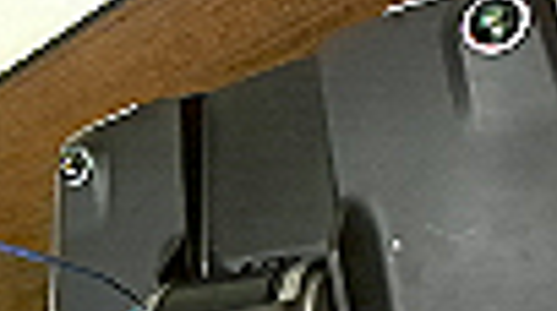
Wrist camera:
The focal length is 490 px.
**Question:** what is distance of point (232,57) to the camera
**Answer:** 32.8 inches

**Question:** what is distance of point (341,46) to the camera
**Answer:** 20.2 inches

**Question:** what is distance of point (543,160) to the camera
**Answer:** 15.7 inches

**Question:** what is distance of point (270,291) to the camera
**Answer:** 15.7 inches

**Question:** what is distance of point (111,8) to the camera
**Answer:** 40.3 inches

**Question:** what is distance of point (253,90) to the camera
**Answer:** 24.4 inches

